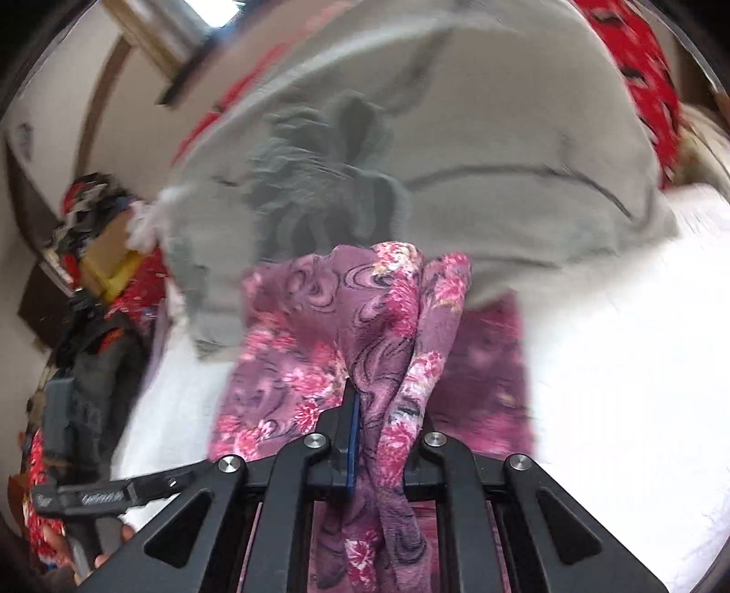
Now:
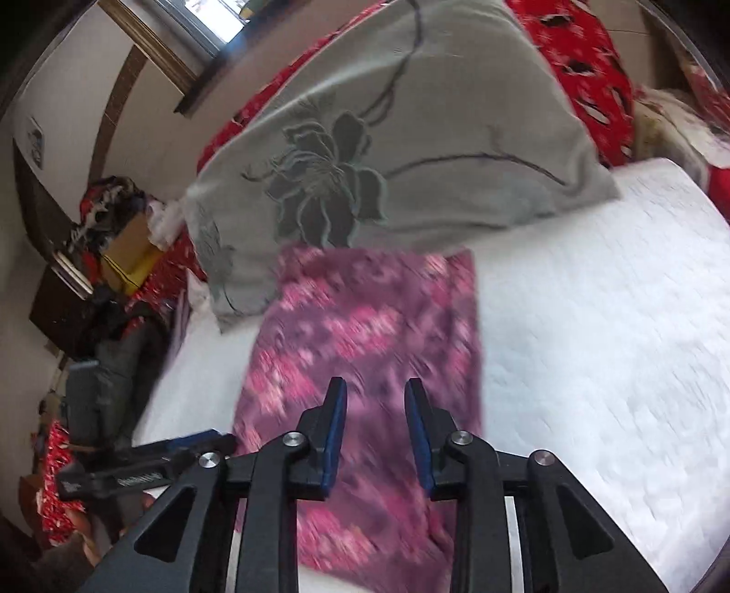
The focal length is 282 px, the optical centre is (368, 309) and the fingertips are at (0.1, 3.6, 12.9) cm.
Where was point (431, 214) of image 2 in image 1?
[468, 243]
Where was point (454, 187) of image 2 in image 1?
[502, 209]
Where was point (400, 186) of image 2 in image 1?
[428, 202]
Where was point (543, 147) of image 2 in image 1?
[617, 169]
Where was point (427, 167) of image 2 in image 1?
[469, 178]
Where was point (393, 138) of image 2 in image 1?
[424, 135]
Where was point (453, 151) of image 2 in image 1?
[506, 161]
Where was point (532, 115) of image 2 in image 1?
[609, 127]
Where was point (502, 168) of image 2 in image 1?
[566, 190]
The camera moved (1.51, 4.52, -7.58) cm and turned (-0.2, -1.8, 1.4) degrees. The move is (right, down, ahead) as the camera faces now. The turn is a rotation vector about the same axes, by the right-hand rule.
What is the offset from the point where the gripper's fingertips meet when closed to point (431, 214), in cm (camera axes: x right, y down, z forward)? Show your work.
Match in image 1: (468, 243)
Lens distortion: small
Corrected for the turn = (468, 243) rotated by (0.2, 1.8, -1.4) degrees = (476, 239)
Disparity in x = 476 - 431 = 45 px
Pixels from centre = 476 - 368 = 108 px
Depth = (focal length * move right - pixels from centre * move ahead) / disparity = (282 * 1.51 - 108 * (-7.58)) / 45 = (425.82 - (-818.64)) / 45 = 1244.46 / 45 = 27.7 cm
Right of the camera: about 6.6 cm
Down from the camera: about -9.8 cm
Offset = (right, down, depth) - fingertips = (6.6, -9.8, 27.7) - (0.1, 3.6, 12.9) = (6.5, -13.4, 14.8) cm
Is that point where the fingertips would close? no
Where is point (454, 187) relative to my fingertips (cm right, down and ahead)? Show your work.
Match in image 1: (502, 209)
Lens distortion: too large to triangulate
Estimated depth: about 24.5 cm
Right of the camera: about 8.3 cm
Down from the camera: about -11.8 cm
Offset = (right, down, depth) - fingertips = (8.3, -11.8, 24.5) - (0.1, 3.6, 12.9) = (8.2, -15.4, 11.6) cm
Is that point where the fingertips would close? no
